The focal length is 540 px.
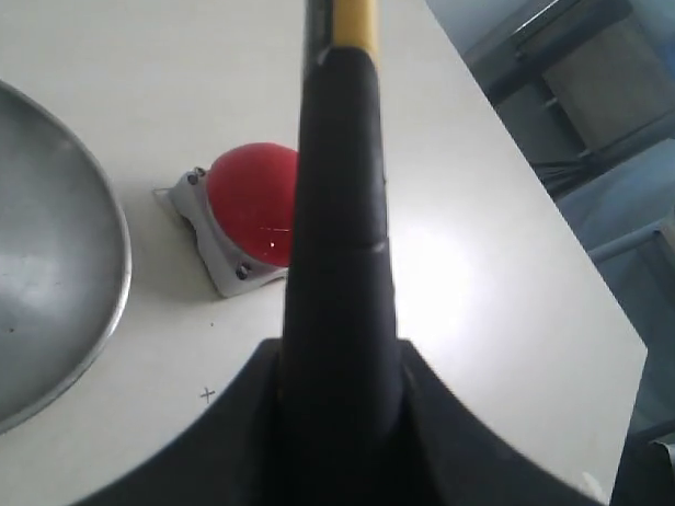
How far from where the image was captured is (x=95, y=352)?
0.266 metres

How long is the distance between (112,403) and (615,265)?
2.424m

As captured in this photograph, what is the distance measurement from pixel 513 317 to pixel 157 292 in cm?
42.6

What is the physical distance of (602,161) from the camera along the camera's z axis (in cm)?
237.1

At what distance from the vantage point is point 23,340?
0.259 meters

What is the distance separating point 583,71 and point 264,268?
3.317 metres

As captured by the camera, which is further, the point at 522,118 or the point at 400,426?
the point at 522,118

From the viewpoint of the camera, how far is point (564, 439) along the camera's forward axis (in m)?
0.568

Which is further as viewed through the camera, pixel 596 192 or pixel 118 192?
pixel 596 192

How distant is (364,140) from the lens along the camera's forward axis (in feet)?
0.329

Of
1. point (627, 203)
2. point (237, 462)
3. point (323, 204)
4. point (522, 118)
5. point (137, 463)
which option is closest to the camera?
point (237, 462)

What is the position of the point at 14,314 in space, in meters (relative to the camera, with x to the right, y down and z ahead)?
(-0.155, 0.030, 0.262)

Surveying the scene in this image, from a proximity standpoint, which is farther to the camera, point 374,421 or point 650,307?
point 650,307

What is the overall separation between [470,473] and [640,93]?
349.5 cm

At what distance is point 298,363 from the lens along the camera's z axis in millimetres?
86

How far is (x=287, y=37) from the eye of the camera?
1.835 ft

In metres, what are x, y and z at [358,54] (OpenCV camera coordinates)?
(0.004, -0.041, 0.110)

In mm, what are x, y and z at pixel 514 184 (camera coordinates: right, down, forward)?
(266, -103, 811)

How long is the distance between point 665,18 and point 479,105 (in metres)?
2.632

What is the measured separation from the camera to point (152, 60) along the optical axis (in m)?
0.409

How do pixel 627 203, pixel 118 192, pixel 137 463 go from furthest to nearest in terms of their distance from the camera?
pixel 627 203, pixel 118 192, pixel 137 463

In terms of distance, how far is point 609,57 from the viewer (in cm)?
302.8

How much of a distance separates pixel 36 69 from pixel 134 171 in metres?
0.085
